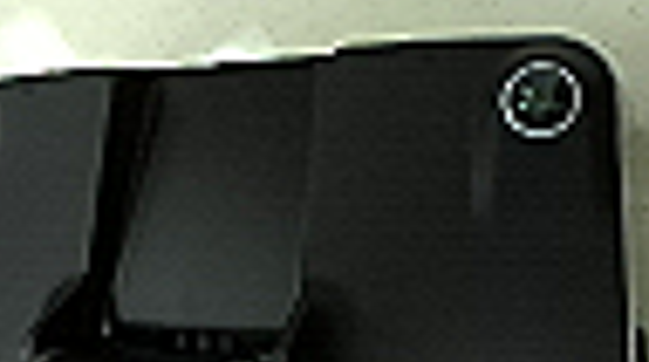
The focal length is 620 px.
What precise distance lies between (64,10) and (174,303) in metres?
0.627

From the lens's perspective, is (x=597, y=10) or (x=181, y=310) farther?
(x=597, y=10)

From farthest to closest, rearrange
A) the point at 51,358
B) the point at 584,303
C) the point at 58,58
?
1. the point at 58,58
2. the point at 51,358
3. the point at 584,303

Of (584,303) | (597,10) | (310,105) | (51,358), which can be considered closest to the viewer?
(584,303)

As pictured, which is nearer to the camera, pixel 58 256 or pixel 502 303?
pixel 502 303

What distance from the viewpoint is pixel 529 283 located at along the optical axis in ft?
1.314

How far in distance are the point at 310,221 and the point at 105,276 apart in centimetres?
19.6

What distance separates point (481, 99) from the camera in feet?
1.426

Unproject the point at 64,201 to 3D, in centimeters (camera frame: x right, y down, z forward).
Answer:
(-21.8, 1.8, 55.8)

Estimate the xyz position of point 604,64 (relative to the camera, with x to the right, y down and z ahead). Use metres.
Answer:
(0.196, -0.082, 0.412)

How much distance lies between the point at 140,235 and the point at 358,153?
211 mm

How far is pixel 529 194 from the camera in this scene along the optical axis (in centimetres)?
41.1

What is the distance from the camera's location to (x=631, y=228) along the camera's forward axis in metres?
0.649

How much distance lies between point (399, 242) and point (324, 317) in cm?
7.6

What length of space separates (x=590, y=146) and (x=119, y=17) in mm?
741

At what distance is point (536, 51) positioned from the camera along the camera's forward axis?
426 millimetres

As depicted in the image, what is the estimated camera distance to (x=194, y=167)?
54.9 centimetres

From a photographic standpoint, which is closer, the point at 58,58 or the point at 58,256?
the point at 58,256

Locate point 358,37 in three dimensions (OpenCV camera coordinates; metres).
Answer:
(0.045, -0.184, 0.790)

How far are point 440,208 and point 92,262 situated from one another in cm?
29.8

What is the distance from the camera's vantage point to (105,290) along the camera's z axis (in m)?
0.543

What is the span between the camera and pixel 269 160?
1.716 ft

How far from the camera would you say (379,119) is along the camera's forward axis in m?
0.461
